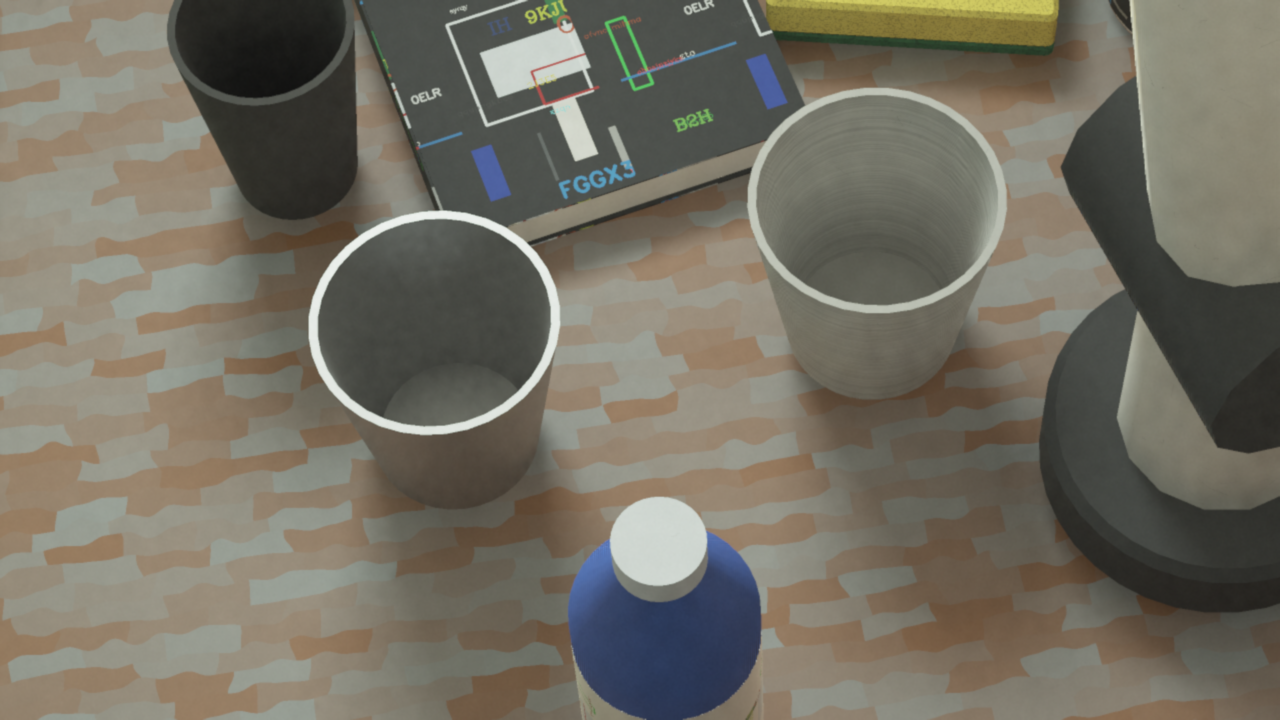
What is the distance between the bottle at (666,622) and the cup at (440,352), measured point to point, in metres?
Approx. 0.241 meters.

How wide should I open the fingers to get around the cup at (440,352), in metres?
Approx. 0.086 meters.

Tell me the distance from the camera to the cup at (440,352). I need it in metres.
Approx. 1.290 meters.

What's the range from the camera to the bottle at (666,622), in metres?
Approx. 1.081 meters.

